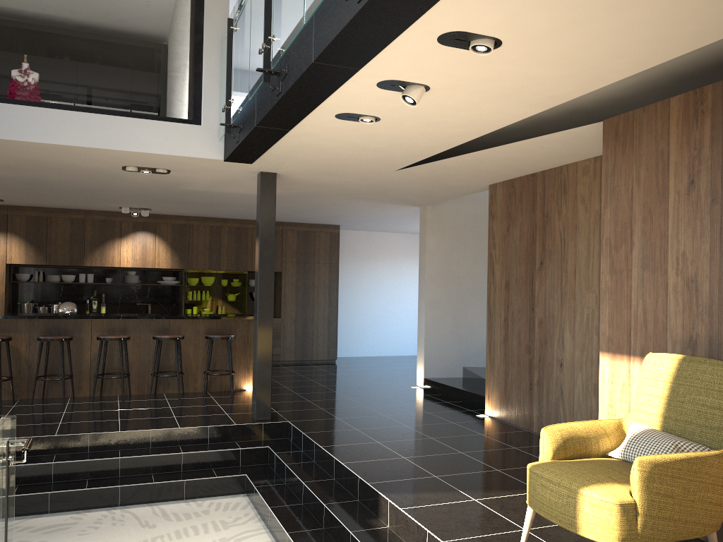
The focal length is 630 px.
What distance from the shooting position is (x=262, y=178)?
679 centimetres

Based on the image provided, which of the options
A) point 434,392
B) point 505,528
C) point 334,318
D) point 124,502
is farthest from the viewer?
point 334,318

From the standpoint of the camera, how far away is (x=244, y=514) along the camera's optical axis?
5466 mm

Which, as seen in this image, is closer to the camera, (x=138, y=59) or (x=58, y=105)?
(x=58, y=105)

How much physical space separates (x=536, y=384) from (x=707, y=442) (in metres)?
3.15

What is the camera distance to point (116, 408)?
23.7 ft

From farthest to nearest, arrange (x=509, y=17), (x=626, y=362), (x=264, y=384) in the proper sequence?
(x=264, y=384) → (x=626, y=362) → (x=509, y=17)

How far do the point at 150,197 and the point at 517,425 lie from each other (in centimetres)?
592

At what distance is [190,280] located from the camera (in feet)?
38.2

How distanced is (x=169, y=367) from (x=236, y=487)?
2862 mm

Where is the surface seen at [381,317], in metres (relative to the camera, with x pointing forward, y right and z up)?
(13.58, 0.44, -0.82)

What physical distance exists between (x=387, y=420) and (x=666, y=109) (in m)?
4.26

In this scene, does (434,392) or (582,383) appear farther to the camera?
(434,392)

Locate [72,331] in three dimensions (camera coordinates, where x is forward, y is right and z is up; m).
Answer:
(7.91, -3.65, -0.65)

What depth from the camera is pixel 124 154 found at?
238 inches

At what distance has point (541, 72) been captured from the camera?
140 inches

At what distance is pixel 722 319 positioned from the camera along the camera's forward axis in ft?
11.8

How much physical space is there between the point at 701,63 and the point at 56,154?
221 inches

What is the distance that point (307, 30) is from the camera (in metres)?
3.55

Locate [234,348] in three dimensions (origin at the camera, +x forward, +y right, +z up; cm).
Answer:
(866, -175, -95)

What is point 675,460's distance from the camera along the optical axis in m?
2.98

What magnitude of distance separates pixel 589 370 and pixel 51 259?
8707mm
